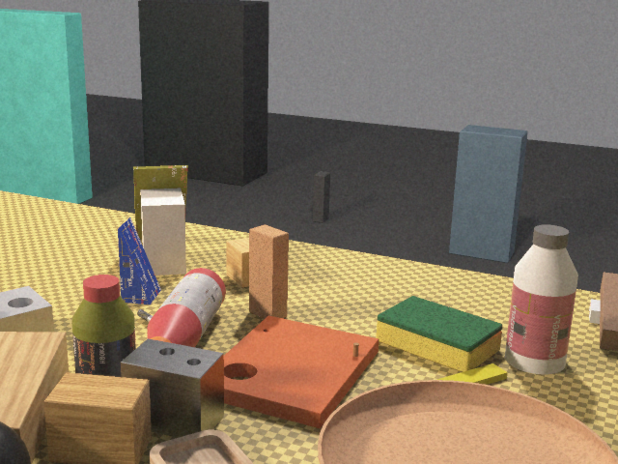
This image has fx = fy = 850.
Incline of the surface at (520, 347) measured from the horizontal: 90°
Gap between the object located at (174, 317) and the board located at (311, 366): 2.9 centimetres
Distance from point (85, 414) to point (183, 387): 8.0 centimetres
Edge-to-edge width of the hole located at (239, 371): 3.1 centimetres
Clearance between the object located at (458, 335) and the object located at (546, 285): 0.6 centimetres
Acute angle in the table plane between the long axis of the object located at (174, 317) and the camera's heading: 8°
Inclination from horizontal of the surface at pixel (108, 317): 58°
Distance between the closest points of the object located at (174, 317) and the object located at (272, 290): 2.5 centimetres
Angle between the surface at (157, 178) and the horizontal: 55°
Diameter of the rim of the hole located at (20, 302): 2.5 centimetres
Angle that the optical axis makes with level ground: 19°
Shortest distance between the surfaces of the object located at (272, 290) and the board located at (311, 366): 1.2 centimetres
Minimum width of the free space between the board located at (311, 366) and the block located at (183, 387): 1.7 centimetres
